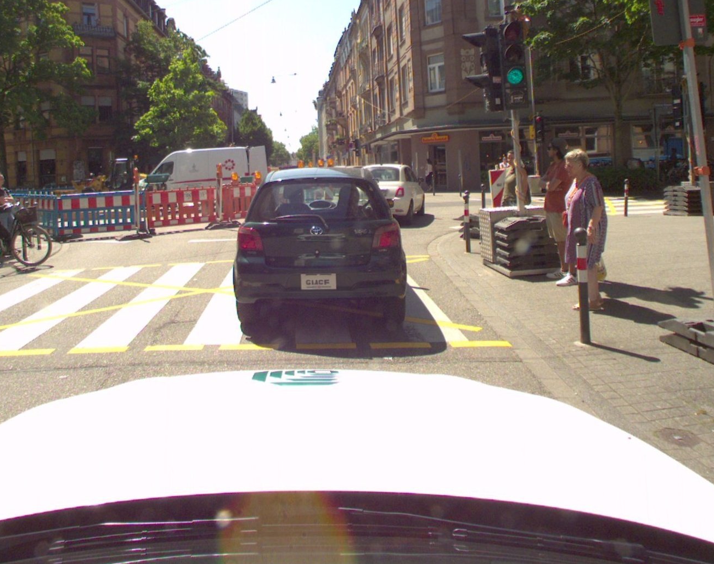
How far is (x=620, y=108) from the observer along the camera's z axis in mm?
27734

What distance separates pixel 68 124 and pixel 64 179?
8104mm

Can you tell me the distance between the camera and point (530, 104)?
1068 inches

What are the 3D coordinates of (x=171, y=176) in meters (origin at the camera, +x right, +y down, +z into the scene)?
(-8.79, -4.76, 23.78)

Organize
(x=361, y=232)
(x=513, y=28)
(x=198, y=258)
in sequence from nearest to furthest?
(x=361, y=232), (x=513, y=28), (x=198, y=258)

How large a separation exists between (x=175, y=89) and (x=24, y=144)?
14.9 m

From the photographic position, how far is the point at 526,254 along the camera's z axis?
7.43 m

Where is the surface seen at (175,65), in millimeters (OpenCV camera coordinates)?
(-11790, -13624, 31364)

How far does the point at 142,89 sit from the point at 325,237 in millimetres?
33788

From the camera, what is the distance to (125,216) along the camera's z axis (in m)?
17.6

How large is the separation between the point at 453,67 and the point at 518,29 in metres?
20.8

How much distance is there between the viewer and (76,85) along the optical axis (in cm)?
3105

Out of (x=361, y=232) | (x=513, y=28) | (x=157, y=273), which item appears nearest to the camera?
(x=361, y=232)

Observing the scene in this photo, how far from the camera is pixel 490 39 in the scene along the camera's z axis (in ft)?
23.0

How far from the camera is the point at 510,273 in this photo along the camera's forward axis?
24.1ft

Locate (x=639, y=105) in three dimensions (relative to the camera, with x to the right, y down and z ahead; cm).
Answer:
(1412, -893, 2781)

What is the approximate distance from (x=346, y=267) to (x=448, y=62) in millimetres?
24685

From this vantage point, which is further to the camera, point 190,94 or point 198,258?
point 190,94

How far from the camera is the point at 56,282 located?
743cm

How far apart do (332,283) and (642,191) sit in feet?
69.8

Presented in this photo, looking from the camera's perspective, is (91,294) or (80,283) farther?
(80,283)

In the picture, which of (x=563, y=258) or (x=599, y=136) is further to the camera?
(x=599, y=136)

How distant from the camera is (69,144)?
35.5 meters
